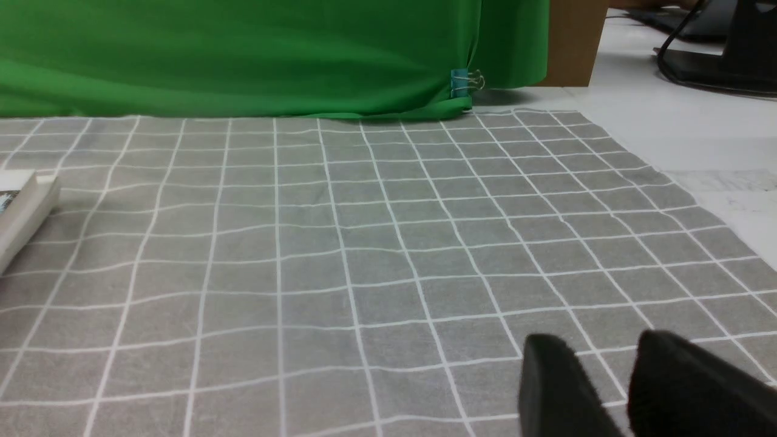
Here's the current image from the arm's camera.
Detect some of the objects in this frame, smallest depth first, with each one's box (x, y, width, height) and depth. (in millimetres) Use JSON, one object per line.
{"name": "gray checkered cloth", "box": [0, 111, 777, 326], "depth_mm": 358}
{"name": "green cloth", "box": [0, 0, 549, 118], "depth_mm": 549}
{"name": "metal binder clip", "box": [450, 69, 36, 29], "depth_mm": 582}
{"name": "brown cardboard box", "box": [537, 0, 72, 87], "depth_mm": 641}
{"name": "black plastic stand", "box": [662, 0, 115, 96], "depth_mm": 706}

